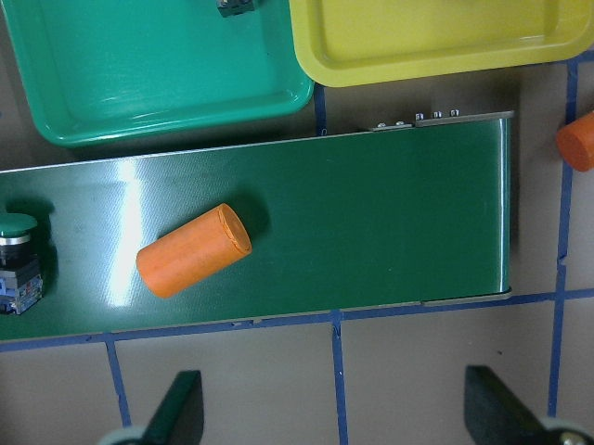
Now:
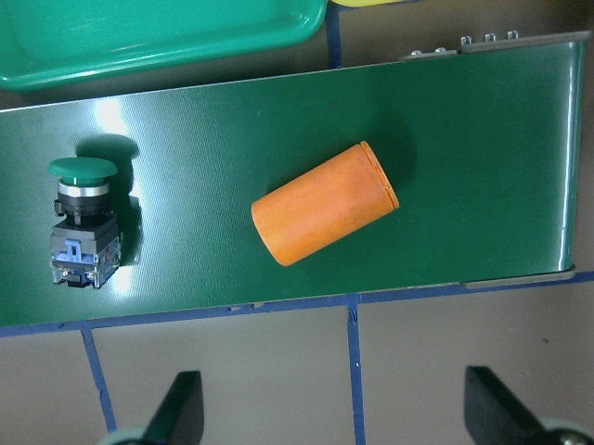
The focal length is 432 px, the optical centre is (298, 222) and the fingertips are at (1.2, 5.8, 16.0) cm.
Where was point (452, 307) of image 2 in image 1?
[419, 323]
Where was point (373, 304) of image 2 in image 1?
[353, 321]
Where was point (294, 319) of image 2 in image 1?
[287, 333]
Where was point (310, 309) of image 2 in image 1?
[300, 324]
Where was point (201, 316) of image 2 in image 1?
[209, 330]
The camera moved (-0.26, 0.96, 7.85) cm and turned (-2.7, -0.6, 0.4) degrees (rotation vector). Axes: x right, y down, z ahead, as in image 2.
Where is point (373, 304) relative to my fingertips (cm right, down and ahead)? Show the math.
Match in image 1: (353, 321)
Lens distortion: small
Without the rotation = (353, 321) rotated by (2.7, 0.6, -0.4) degrees = (358, 300)
Parallax in x = 358 - 373 = -15 px
Pixels from centre = 358 - 298 = 60 px
Depth = (focal length * move right - pixels from centre * move ahead) / parallax = (432 * (-0.26) - 60 * 7.85) / (-15) = (-112.32 - 471) / (-15) = -583.32 / (-15) = 38.9 cm
Right of the camera = (x - centre x) * depth / focal length = (373 - 298) * 38.9 / 432 = 6.8 cm
Down from the camera = (y - centre y) * depth / focal length = (304 - 222) * 38.9 / 432 = 7.4 cm
Offset = (right, down, depth) - fingertips = (6.8, 7.4, 38.9) - (1.2, 5.8, 16.0) = (5.6, 1.6, 22.9) cm
If I closed now, would that point be between the fingertips? no
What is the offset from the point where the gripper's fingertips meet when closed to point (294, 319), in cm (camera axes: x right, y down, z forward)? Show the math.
Match in image 1: (287, 333)
Lens distortion: small
Without the rotation = (287, 333) rotated by (2.7, 0.6, -0.4) degrees = (292, 312)
Parallax in y = 312 - 319 = -7 px, too small to triangulate
Depth by eye ≈ 39.1 cm
Right of the camera = (x - centre x) * depth / focal length = (294 - 298) * 39.1 / 432 = -0.4 cm
Down from the camera = (y - centre y) * depth / focal length = (319 - 222) * 39.1 / 432 = 8.8 cm
Offset = (right, down, depth) - fingertips = (-0.4, 8.8, 39.1) - (1.2, 5.8, 16.0) = (-1.6, 3.0, 23.1) cm
If I closed now, would that point be between the fingertips? no
